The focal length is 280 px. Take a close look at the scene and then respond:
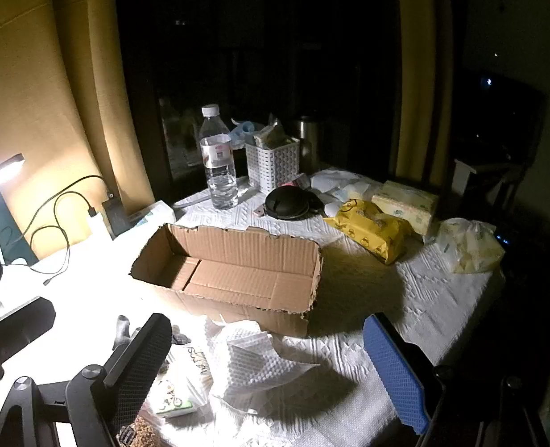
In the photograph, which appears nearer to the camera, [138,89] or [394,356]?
[394,356]

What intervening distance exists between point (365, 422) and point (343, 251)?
0.963 ft

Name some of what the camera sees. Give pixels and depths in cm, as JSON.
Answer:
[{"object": "white cloths", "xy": [258, 362], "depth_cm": 25.3}, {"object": "brown pouch", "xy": [142, 443], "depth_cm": 18.7}]

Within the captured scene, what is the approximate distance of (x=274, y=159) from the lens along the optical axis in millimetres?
586

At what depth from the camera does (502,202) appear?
4.226 ft

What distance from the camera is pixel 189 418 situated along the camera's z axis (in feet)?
0.801

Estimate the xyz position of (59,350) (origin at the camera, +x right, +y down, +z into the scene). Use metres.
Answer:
(-0.330, 0.190, 0.290)

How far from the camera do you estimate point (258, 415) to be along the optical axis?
0.253 meters

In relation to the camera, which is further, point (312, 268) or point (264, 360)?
point (312, 268)

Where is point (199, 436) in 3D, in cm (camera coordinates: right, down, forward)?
(-8.2, 23.3, 22.6)

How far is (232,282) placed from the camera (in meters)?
0.419

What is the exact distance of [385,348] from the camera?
0.093 metres

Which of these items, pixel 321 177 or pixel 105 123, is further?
pixel 321 177

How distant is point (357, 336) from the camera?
33.5cm

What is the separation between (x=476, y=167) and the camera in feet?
2.928

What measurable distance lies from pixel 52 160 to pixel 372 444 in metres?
0.634

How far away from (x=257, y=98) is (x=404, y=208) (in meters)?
0.455

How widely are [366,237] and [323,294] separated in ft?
0.417
